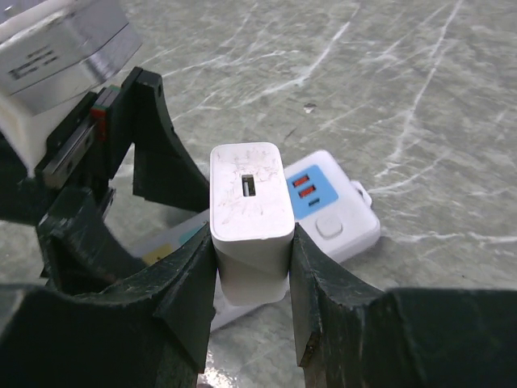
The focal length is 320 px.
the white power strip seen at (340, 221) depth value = 0.214 m
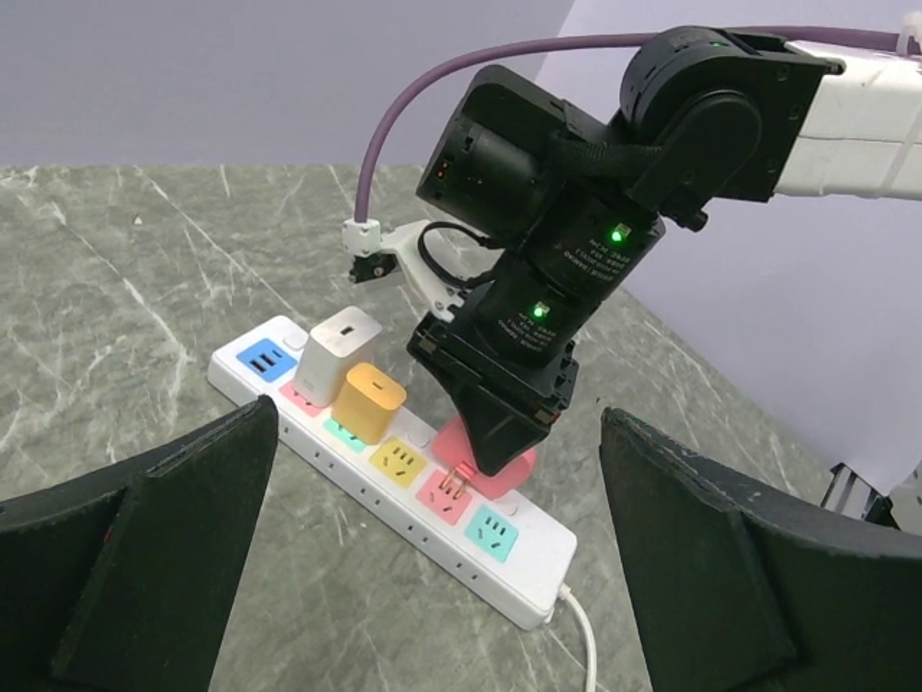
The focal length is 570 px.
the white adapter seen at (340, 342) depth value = 0.392 m
